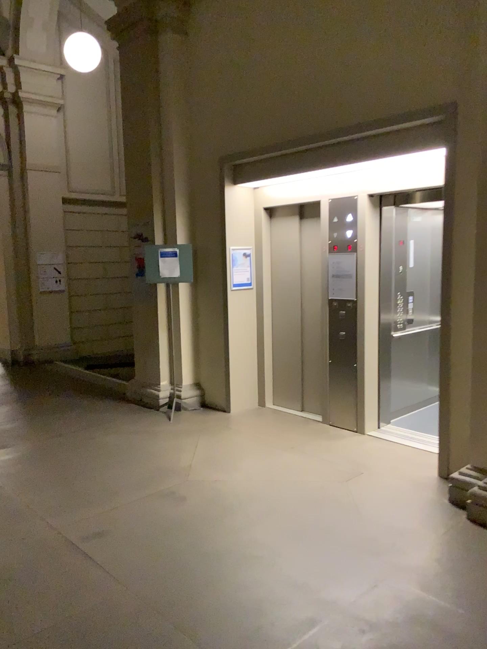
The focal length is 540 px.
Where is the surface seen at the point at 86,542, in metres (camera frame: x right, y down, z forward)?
(-0.91, 1.32, 3.14)

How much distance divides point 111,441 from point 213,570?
2.26 metres

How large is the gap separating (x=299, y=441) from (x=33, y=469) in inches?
88.9

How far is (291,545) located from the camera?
3.08m

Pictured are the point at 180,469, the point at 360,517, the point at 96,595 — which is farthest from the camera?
the point at 180,469

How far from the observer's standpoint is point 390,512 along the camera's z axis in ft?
11.3

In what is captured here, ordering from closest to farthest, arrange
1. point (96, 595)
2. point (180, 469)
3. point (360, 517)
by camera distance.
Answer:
1. point (96, 595)
2. point (360, 517)
3. point (180, 469)

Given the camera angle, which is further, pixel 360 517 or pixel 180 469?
pixel 180 469

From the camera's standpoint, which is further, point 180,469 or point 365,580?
point 180,469

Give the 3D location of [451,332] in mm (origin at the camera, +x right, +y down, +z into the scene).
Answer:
(1490, 105, 3834)

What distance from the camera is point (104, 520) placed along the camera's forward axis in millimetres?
3408

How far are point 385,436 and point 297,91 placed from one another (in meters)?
3.17

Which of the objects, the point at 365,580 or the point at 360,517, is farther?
the point at 360,517

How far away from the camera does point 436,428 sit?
13.3ft

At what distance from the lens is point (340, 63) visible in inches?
171

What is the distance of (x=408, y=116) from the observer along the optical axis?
13.0 feet

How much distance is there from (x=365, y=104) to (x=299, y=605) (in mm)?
3532

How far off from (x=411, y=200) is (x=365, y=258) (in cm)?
64

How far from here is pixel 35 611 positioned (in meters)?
2.55

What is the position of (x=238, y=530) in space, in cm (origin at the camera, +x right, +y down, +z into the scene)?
(-2, 129, 326)

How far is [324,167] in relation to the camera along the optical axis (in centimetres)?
463

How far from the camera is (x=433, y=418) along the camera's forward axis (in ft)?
16.3

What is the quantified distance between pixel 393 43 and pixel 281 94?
1113 millimetres
